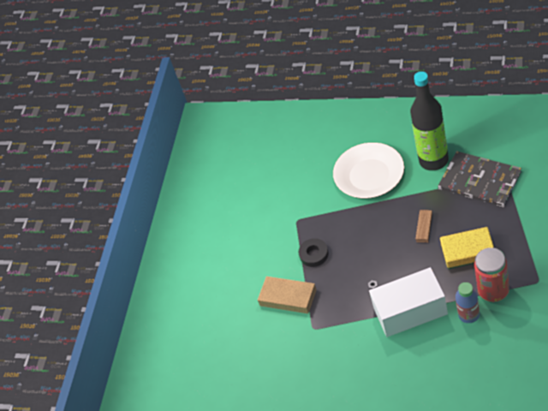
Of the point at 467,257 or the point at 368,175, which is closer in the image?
the point at 467,257

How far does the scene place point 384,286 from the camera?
2524 mm

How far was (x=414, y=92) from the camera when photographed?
388.9 cm

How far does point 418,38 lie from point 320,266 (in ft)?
5.260

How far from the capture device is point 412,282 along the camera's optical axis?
8.247 ft

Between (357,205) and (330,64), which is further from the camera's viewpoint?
(330,64)

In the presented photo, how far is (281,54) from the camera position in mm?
4147

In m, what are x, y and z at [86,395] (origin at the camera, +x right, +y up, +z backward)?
(-0.420, -0.426, -2.508)

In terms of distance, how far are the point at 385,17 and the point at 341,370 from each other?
1.980 metres

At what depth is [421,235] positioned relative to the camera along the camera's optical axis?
2.665 metres

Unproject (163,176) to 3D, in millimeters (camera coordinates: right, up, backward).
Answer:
(-293, 76, -2971)

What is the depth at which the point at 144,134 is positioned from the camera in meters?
2.850

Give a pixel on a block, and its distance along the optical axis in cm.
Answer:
(424, 226), 267.8 cm

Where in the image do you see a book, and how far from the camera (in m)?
[479, 178], 2.735 m

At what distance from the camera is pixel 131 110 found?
4134 millimetres

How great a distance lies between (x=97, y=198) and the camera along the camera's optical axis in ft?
12.793

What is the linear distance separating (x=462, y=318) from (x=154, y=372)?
0.723 metres

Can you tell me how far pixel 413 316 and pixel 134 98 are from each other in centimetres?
197.9

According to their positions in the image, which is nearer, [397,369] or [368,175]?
[397,369]
